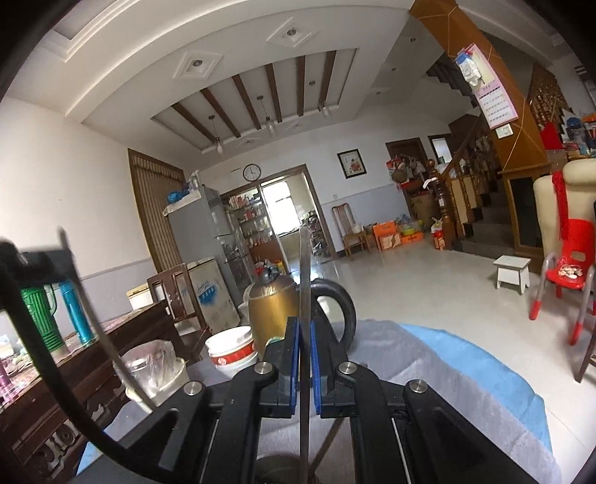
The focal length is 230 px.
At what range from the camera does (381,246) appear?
153.11 inches

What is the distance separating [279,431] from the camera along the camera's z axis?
292mm

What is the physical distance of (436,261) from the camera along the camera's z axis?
2.418 metres

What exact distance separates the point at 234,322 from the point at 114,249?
59.97 inches

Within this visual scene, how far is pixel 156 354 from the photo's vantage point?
390 millimetres

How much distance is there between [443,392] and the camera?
0.816ft

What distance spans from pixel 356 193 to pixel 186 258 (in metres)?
3.372

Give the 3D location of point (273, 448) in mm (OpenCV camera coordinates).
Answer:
(-43, 279, 259)

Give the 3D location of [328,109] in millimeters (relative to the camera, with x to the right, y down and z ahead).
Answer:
(371, -2128, 2649)

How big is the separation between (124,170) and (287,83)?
7.676 ft

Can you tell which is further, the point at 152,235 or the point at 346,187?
the point at 346,187

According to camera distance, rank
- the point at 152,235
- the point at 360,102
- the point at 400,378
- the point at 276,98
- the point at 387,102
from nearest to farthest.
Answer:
the point at 400,378
the point at 152,235
the point at 276,98
the point at 360,102
the point at 387,102

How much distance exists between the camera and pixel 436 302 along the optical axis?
1570 millimetres

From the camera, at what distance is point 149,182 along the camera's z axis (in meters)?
2.409

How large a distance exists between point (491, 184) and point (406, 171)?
7.383 ft

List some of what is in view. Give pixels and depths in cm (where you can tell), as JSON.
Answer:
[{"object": "pale metal strip", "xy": [304, 276]}, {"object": "kettle", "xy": [274, 309], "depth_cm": 38.9}]

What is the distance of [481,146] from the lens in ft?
7.336

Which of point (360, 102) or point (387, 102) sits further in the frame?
point (387, 102)
